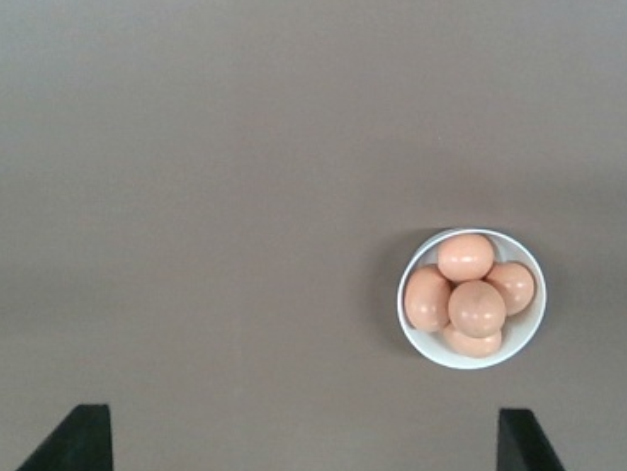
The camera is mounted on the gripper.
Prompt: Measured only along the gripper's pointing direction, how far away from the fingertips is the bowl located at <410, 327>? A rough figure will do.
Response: 36cm.

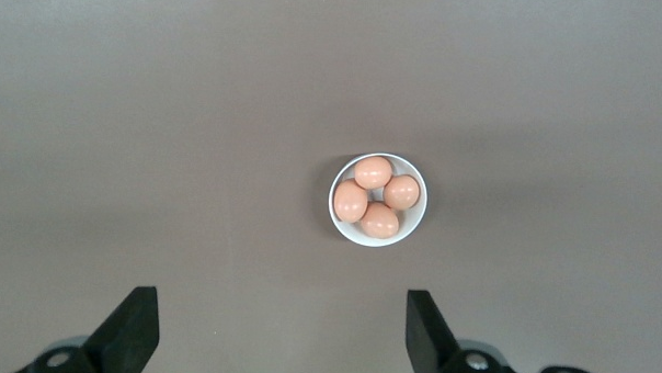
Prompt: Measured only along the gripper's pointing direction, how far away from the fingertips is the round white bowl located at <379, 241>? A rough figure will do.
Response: 35cm.

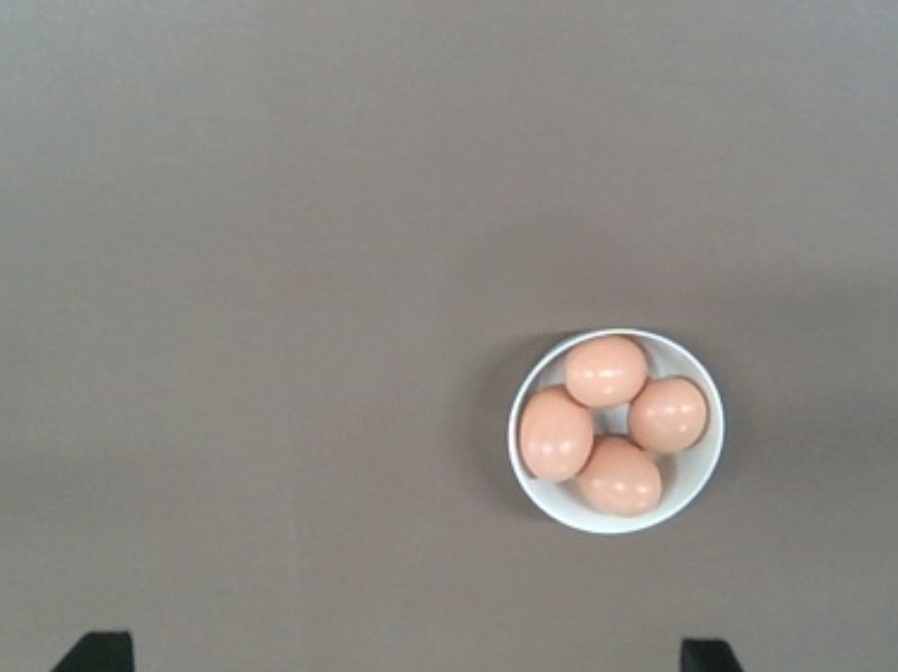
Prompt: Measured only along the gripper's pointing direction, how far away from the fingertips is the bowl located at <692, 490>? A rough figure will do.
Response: 35cm.

